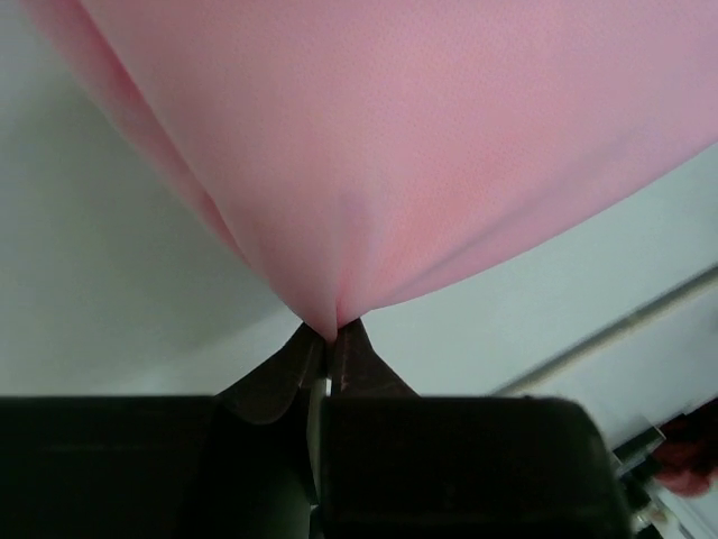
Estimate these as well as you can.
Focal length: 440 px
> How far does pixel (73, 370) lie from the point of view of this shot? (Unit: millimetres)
149 millimetres.
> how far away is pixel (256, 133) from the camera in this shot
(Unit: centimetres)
10.5 centimetres.
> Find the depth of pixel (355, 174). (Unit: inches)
4.7 inches.
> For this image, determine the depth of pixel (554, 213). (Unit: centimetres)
16.9 centimetres.
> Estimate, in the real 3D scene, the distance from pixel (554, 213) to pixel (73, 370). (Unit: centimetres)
18.3 centimetres.
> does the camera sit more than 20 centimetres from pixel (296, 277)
No.
